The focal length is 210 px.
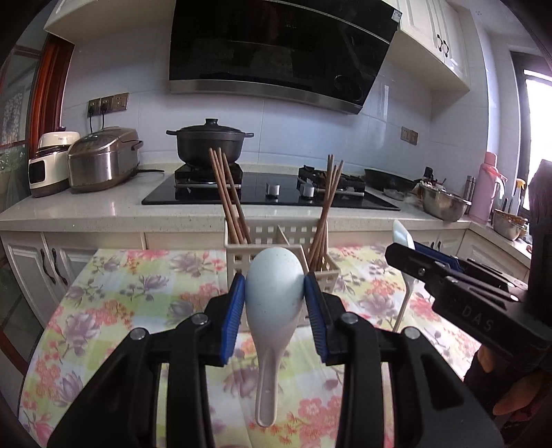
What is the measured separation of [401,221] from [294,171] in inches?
23.43

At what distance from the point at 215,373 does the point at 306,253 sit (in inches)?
8.64

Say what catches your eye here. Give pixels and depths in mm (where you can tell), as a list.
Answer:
- rice cooker (102, 159): 488 mm
- pale blue soup spoon (274, 293): 111 mm
- black pot (209, 145)
- white slotted utensil basket (324, 272): 255 mm
- floral tablecloth (138, 286): 323 mm

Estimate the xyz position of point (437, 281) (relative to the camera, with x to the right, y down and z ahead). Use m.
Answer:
(0.093, 0.031, 0.093)

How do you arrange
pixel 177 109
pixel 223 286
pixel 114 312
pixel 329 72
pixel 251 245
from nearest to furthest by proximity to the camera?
pixel 251 245, pixel 114 312, pixel 223 286, pixel 329 72, pixel 177 109

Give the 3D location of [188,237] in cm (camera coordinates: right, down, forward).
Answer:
(-19.3, 2.4, 45.0)

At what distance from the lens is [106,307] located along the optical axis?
25.4cm

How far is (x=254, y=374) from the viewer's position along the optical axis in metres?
0.216

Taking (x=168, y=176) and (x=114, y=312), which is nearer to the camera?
(x=114, y=312)

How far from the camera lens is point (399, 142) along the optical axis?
3.666 feet

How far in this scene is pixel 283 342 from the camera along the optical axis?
10.8 centimetres

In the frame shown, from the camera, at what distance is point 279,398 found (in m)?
0.186

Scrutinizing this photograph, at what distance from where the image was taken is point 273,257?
0.124 m

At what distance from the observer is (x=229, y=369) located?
0.216 m

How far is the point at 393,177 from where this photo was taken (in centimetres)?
95.0

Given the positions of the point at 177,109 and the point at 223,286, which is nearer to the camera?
the point at 223,286

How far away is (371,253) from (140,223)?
1.915 feet

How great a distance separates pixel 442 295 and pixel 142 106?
1.126 metres
